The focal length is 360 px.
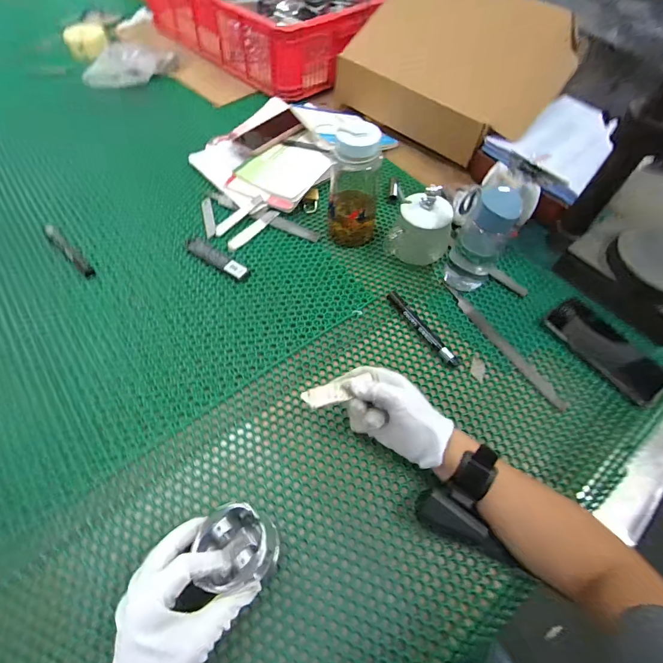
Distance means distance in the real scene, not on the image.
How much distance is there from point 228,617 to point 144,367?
30.5cm

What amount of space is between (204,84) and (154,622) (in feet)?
3.377

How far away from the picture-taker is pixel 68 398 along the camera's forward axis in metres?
0.446

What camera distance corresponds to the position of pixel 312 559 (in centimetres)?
37.6

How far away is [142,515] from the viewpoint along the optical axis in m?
0.389

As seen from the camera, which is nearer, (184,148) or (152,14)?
(184,148)

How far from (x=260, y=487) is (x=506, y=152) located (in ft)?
2.215

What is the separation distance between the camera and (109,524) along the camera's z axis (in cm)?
38.2

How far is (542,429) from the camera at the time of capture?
0.459 m

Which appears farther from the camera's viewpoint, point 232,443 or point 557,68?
point 557,68

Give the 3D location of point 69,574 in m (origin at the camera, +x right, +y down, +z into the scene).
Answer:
(-0.263, 0.244, 0.359)

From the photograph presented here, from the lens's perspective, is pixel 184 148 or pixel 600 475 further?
pixel 184 148

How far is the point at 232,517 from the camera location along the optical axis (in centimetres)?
36.6

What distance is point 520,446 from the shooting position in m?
0.443

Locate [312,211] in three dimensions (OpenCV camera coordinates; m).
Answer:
(-0.034, -0.216, 0.643)

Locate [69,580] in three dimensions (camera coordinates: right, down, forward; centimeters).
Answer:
(-26.2, 24.9, 35.6)

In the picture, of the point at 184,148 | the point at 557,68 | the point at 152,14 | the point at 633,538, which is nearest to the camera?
the point at 633,538

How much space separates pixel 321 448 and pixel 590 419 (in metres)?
0.350

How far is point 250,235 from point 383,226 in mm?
230

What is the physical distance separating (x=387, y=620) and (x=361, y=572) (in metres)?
0.045

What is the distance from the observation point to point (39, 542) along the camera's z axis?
0.368 metres

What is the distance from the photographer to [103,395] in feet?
1.466

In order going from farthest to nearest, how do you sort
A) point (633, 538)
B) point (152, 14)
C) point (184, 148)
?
point (152, 14) > point (184, 148) > point (633, 538)
